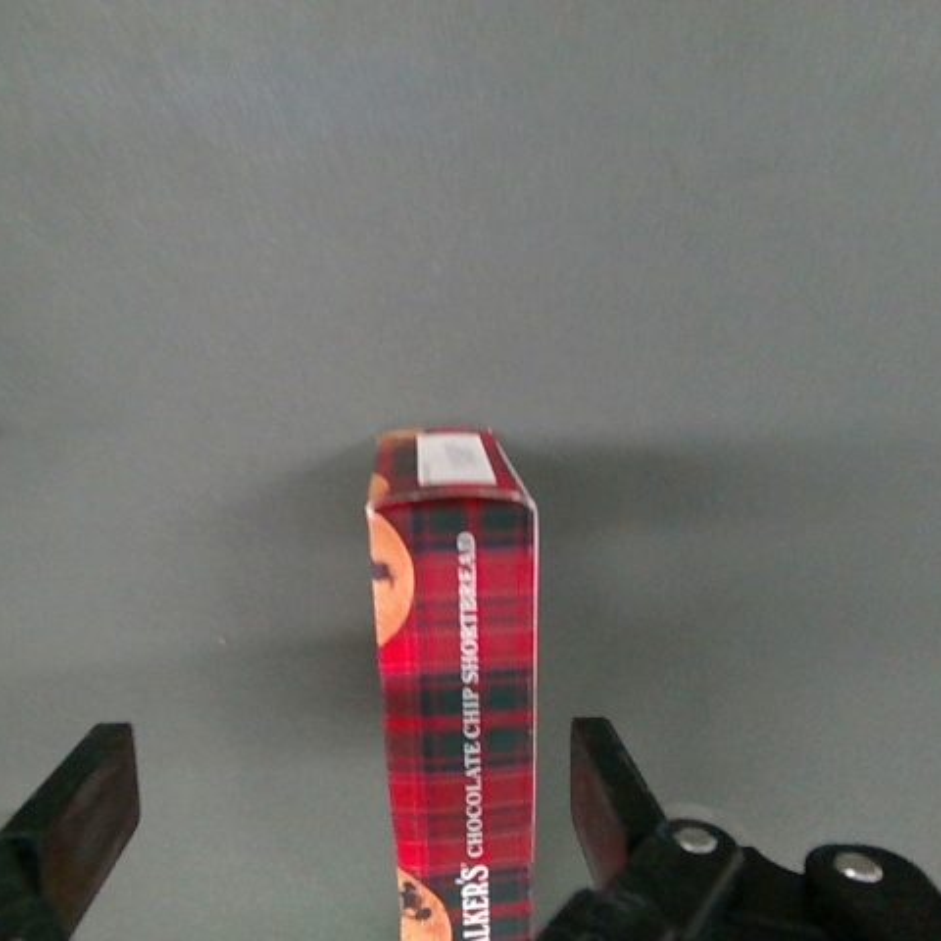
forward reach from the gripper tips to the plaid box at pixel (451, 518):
1.8 centimeters.
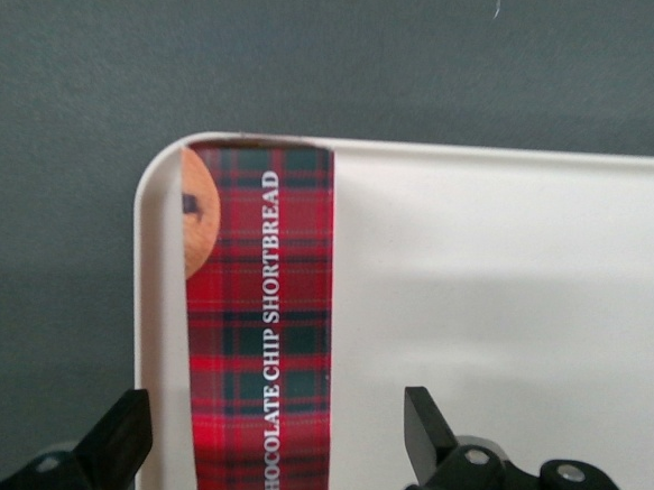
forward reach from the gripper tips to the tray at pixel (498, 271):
4.5 centimeters.
